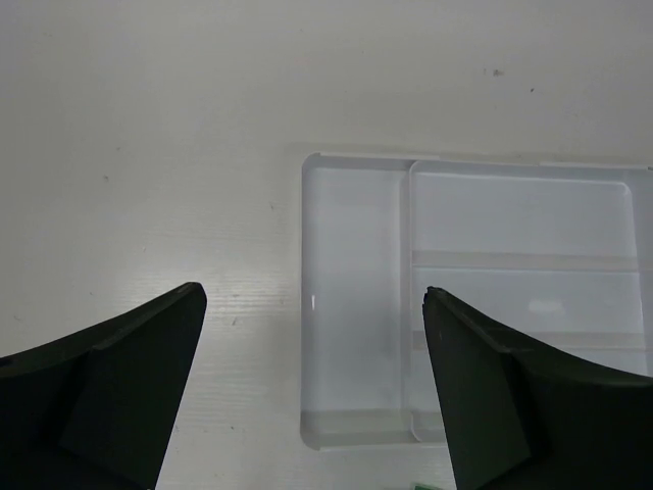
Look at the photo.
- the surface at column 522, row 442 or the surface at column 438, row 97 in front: the surface at column 522, row 442
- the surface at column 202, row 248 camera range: 0.40 m
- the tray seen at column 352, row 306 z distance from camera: 0.40 m
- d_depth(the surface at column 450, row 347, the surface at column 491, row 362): 0.03 m
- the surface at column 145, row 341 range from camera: 0.10 m
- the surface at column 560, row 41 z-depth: 0.46 m
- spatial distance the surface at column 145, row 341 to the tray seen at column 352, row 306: 0.31 m
